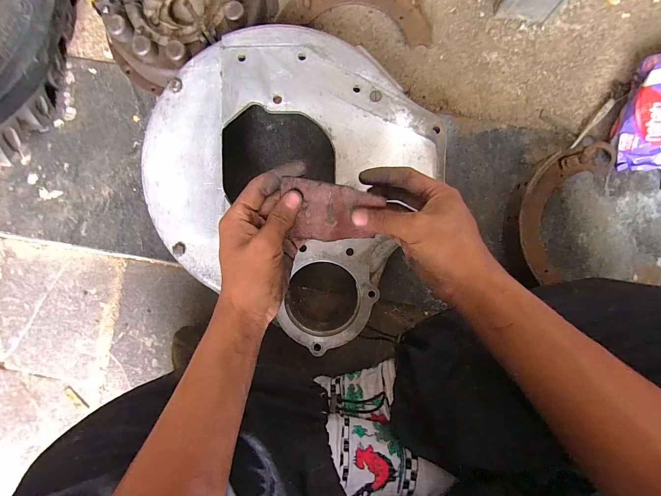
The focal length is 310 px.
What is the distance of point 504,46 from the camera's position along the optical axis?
0.46 metres

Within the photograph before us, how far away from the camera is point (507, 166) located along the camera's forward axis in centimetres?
46.2

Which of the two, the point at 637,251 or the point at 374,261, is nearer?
the point at 374,261

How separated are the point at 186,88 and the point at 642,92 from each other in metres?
0.61

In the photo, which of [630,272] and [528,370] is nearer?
[528,370]

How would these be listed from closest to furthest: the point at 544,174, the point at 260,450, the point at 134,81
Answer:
the point at 260,450 → the point at 544,174 → the point at 134,81

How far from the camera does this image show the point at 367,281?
39.2cm

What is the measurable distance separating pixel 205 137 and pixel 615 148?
556 mm

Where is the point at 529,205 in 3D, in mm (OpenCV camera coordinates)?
(274, -58, 427)

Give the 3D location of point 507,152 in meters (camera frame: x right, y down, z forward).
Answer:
(0.264, -0.143, 0.464)

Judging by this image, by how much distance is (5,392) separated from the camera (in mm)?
485

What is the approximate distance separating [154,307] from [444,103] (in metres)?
0.54

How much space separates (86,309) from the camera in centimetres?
48.3

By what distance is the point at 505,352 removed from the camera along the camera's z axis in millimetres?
259

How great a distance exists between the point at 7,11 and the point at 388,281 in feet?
1.97

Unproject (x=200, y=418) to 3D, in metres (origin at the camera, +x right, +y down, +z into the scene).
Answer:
(-0.107, 0.140, 0.257)

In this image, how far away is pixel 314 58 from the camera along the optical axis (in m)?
0.38

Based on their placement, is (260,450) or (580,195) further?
(580,195)

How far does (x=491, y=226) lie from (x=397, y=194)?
21.0 centimetres

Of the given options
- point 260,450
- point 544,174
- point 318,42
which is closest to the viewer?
point 260,450

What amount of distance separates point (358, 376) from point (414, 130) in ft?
1.07

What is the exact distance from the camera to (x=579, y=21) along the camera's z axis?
0.46 meters

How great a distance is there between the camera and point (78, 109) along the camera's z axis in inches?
19.04
